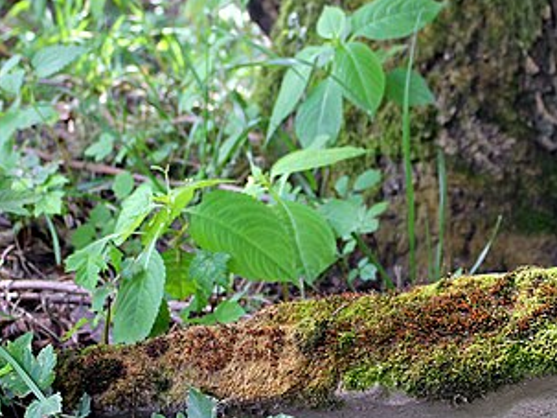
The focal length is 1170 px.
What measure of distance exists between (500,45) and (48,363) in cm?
122

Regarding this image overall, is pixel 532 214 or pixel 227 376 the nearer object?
pixel 227 376

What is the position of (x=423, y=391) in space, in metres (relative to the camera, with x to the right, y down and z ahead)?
(0.22, 0.27, 1.80)

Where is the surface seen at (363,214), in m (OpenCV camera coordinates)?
(0.16, 0.01, 2.22)

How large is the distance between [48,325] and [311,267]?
1.92ft

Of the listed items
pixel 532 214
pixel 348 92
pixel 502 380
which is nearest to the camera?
pixel 502 380

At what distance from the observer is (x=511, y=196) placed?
2474 mm

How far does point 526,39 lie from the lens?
8.20 ft

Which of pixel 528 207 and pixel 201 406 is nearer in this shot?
pixel 201 406

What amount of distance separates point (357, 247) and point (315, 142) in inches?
17.4

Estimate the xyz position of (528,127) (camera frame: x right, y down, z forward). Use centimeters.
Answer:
(54, -17, 250)

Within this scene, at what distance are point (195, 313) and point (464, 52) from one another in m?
0.87

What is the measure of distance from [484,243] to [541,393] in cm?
72

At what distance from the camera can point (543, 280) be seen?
1.91 meters

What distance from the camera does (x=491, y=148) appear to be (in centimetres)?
249

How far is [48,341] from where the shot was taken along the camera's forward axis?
2140 millimetres

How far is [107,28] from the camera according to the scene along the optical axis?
130 inches

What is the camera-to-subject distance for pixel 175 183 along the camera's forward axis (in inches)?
100

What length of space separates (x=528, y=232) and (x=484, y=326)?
657 mm

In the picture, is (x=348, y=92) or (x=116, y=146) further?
(x=116, y=146)

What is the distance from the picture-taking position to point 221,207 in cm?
182

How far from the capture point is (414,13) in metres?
2.15

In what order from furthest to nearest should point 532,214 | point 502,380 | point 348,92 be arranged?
1. point 532,214
2. point 348,92
3. point 502,380
